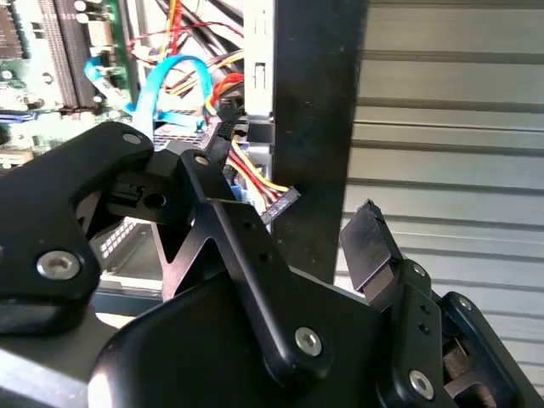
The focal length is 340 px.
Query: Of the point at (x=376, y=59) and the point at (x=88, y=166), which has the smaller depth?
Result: the point at (x=88, y=166)
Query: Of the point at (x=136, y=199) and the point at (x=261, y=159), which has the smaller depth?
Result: the point at (x=136, y=199)
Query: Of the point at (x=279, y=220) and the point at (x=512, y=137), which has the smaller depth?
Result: the point at (x=279, y=220)
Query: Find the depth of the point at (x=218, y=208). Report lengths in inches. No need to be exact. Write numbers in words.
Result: three inches
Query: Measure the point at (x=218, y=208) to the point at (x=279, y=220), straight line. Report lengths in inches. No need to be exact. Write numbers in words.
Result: three inches
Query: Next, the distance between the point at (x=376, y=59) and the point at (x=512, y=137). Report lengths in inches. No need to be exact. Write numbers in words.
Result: six inches
